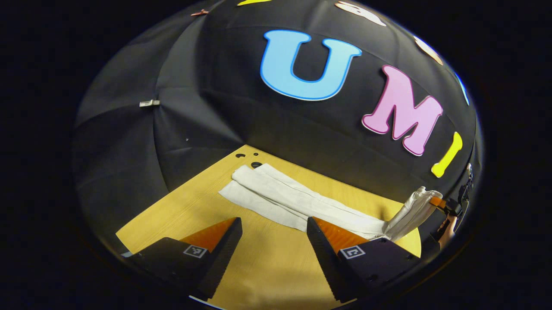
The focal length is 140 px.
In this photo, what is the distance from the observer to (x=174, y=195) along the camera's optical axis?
0.31m

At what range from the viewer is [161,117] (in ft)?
1.53

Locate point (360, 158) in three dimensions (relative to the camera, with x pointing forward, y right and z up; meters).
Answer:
(0.482, 0.342, -0.002)

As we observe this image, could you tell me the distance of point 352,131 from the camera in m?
0.43

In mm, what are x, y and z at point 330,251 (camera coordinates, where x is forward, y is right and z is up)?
(72, 39, -78)

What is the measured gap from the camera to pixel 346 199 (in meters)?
0.52

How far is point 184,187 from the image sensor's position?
0.35 m

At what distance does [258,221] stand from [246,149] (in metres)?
0.45

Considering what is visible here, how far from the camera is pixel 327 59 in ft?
1.02

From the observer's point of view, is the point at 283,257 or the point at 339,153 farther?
the point at 339,153

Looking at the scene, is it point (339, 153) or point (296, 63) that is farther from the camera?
point (339, 153)

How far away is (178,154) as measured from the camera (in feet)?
2.02

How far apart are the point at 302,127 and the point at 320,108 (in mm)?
111

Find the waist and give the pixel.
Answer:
(416, 206)

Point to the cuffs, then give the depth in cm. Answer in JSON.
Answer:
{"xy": [243, 178], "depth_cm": 46.5}

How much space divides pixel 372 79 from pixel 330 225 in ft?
1.64

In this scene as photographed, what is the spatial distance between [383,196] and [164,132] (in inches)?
48.24

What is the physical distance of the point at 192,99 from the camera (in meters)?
0.51

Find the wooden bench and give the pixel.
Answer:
(263,267)

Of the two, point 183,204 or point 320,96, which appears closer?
point 183,204
